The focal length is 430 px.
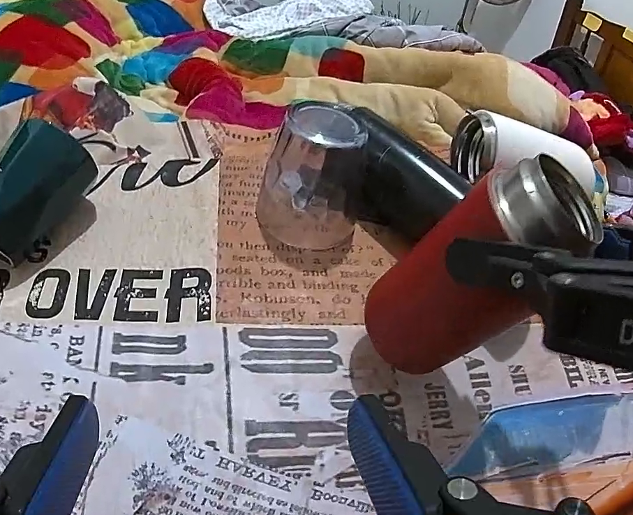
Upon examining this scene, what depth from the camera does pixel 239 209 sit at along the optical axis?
0.314m

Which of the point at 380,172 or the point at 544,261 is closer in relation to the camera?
the point at 544,261

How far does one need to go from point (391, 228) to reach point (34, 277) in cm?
26.3

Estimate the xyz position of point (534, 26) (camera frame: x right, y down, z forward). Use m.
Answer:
(1.074, -1.064, 1.605)

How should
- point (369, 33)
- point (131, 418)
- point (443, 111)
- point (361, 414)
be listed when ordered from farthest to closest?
point (369, 33), point (443, 111), point (131, 418), point (361, 414)

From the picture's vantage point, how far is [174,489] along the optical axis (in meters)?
0.176

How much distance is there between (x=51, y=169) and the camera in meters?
0.234

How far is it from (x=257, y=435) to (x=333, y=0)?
1.003m

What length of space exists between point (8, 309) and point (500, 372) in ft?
1.074

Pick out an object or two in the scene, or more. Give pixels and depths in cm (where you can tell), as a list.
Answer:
- dark green cup (28,192): 22.4 cm
- clear glass (313,184)
- colourful blanket (152,45): 75.6 cm
- red cup (430,301): 18.5 cm
- newspaper-print cloth (152,402): 20.5 cm

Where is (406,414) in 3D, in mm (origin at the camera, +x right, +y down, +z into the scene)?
(55, 88, 232)

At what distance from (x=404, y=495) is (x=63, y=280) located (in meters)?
0.252

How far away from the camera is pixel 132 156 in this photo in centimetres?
41.0

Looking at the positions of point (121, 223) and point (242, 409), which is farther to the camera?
point (121, 223)

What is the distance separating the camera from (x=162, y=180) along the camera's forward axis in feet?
1.068

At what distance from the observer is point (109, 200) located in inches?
11.93

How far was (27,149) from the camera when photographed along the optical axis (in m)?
0.225

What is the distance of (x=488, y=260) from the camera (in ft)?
0.471
